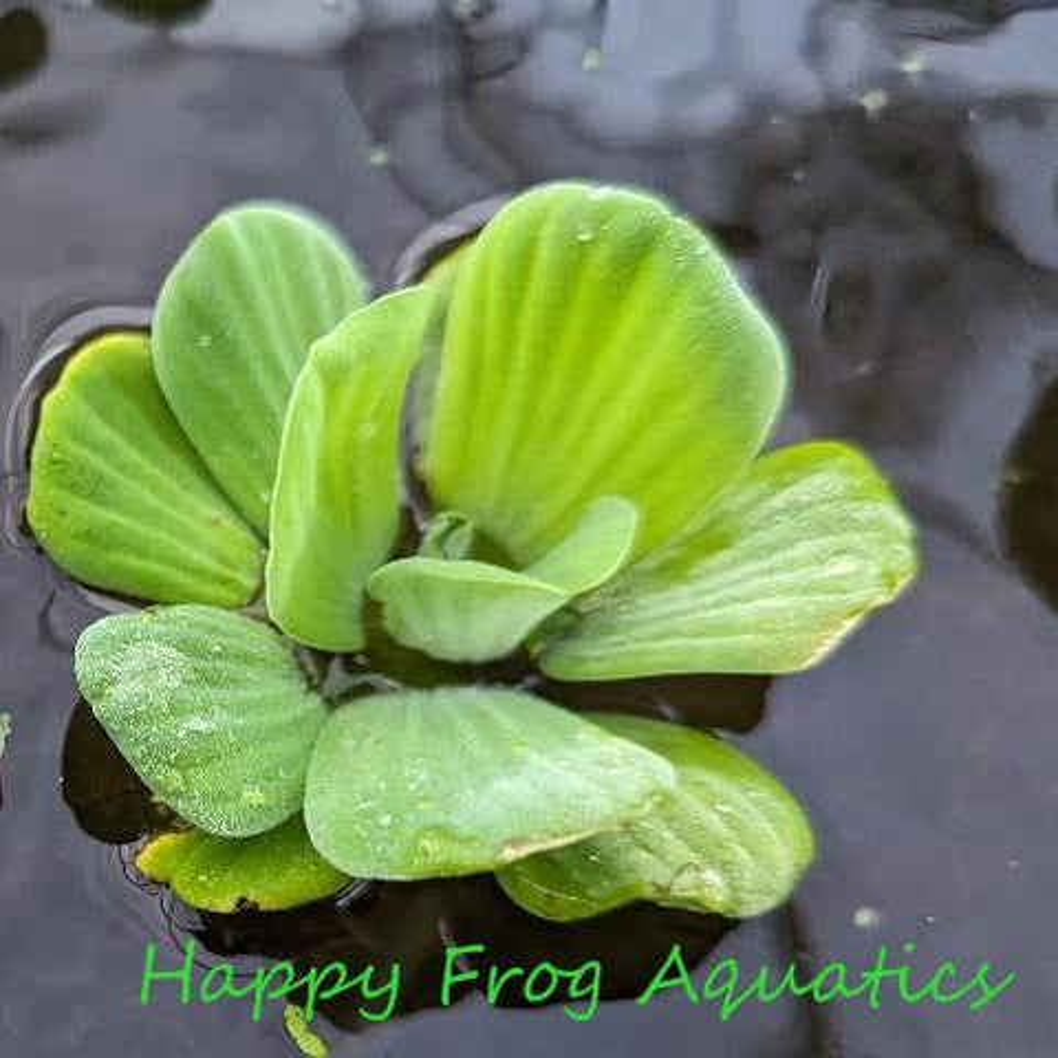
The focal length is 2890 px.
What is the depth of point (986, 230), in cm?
38.4
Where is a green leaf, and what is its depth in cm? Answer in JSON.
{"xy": [594, 369], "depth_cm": 33.6}
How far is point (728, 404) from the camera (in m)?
0.33
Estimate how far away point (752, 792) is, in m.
0.33
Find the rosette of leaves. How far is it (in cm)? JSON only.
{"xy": [516, 547], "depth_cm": 34.8}
